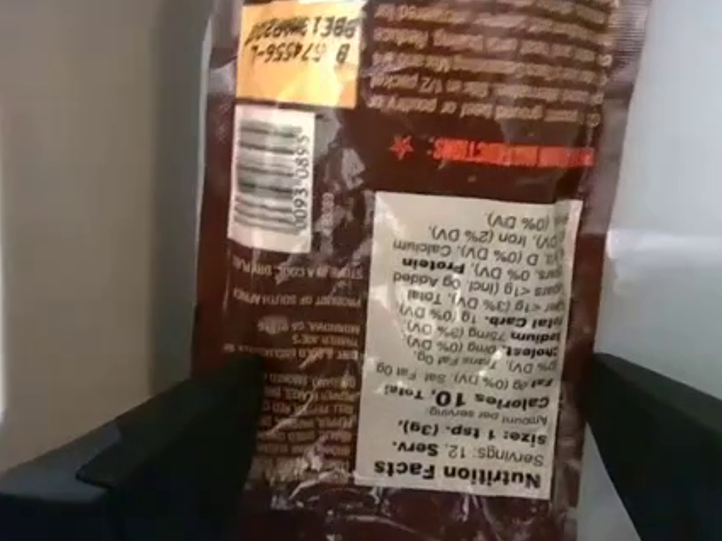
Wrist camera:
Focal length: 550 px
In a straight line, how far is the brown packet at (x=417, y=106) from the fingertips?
5.2 centimeters
